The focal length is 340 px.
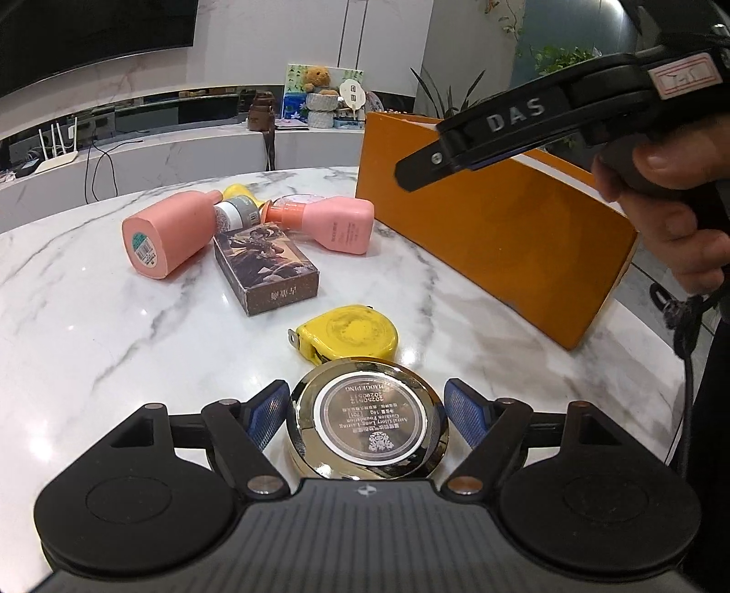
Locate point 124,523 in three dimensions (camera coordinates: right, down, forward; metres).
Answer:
(-0.043, 0.039, 0.039)

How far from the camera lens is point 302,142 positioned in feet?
4.179

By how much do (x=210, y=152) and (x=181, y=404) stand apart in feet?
4.079

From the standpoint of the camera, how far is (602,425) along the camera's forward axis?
0.072m

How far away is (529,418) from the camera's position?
0.087m

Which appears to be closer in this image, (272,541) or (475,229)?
(272,541)

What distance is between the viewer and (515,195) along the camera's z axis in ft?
0.772

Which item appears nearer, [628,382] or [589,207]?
[589,207]

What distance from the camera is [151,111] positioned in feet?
3.559

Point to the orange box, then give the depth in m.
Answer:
(497,233), 0.260 m

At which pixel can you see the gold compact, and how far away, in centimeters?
(367,422), 12.1 centimeters

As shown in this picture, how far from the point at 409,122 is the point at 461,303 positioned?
0.178 m

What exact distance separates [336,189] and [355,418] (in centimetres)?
37.5

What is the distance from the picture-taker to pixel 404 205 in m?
0.332

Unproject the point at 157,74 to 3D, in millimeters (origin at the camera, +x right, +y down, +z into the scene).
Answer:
(-872, -954, 969)

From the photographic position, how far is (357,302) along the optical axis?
251mm

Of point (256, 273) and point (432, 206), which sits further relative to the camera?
point (432, 206)

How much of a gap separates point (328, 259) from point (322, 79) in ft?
4.475

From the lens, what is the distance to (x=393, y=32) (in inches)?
51.54
